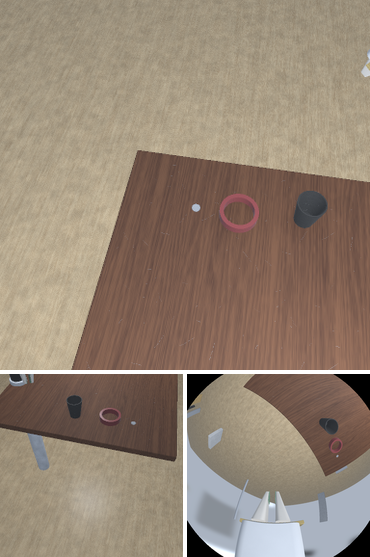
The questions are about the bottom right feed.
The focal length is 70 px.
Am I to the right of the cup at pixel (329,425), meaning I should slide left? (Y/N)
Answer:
N.
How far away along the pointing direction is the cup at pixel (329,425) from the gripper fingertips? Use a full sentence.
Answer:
For the fingertips to be even with the cup at pixel (329,425), the arm must advance 16.7 cm.
